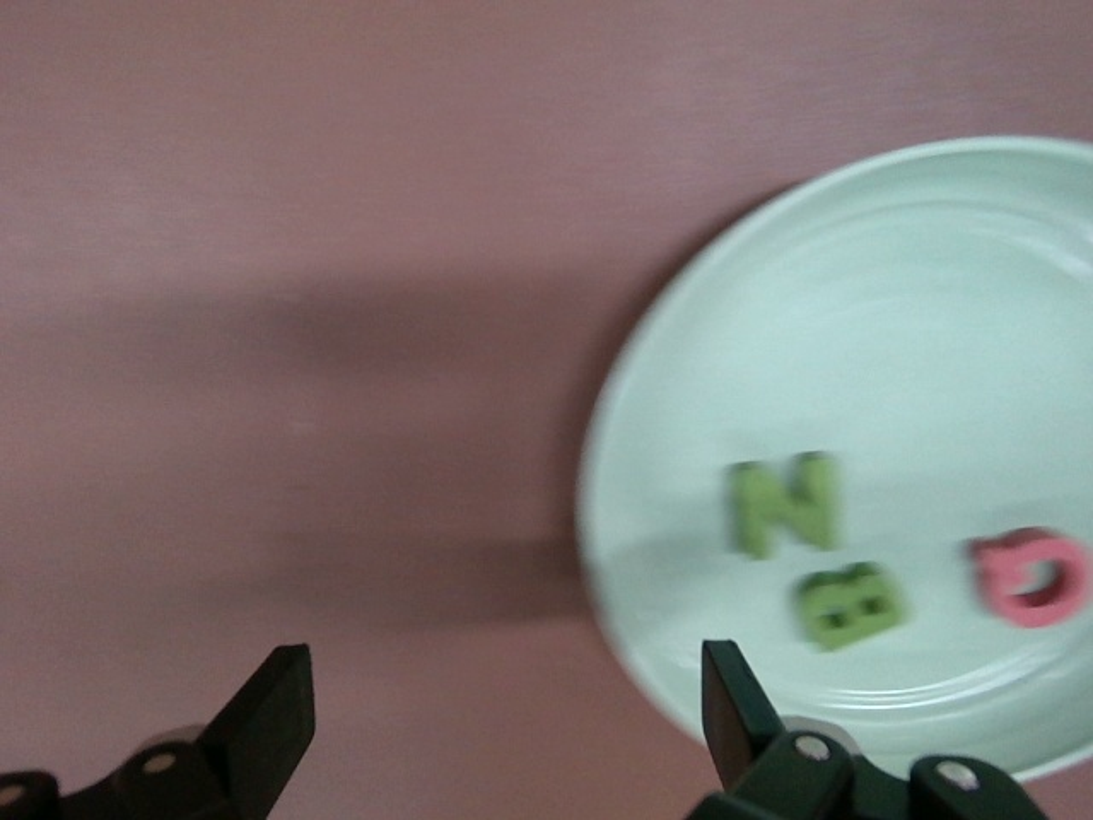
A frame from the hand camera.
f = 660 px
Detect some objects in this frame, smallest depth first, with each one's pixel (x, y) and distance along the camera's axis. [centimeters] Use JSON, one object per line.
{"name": "light green plate", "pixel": [921, 316], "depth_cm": 19.4}
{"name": "green letter N", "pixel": [762, 503], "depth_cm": 20.7}
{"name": "pink letter Q", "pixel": [1005, 562], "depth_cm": 20.8}
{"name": "green letter B", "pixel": [835, 610], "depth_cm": 21.7}

